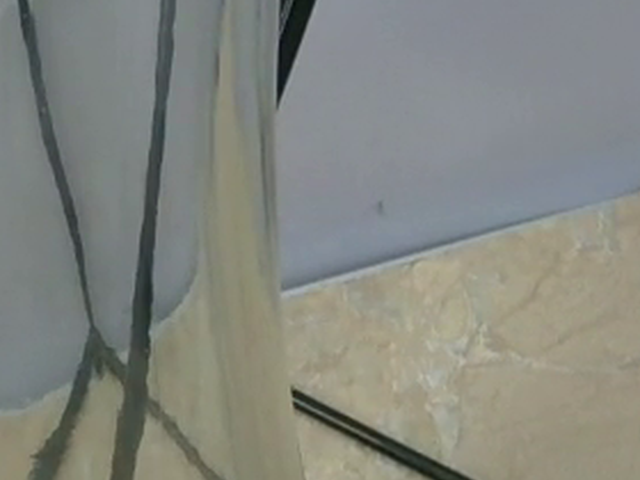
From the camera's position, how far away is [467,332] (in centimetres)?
30.3

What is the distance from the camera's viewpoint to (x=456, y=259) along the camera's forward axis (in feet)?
1.036

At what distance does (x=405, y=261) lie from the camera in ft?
1.039

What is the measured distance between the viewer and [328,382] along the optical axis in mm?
296

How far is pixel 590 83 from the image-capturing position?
0.294m

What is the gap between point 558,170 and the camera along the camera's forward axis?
1.046 ft

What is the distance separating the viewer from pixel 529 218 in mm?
325

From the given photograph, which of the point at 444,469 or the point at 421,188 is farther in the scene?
the point at 421,188

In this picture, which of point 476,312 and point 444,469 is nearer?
point 444,469

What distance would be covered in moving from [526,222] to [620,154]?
0.103ft

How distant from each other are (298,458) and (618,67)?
0.134 meters

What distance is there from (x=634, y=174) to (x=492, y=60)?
0.248 ft

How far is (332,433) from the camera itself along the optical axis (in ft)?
0.944

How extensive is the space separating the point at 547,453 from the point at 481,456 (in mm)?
17

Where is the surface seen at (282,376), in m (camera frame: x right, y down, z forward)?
(-0.011, 0.040, 0.294)

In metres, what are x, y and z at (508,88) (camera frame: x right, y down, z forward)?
(0.047, -0.039, 0.284)

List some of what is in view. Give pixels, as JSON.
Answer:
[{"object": "clear glass bottle", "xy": [58, 206]}]
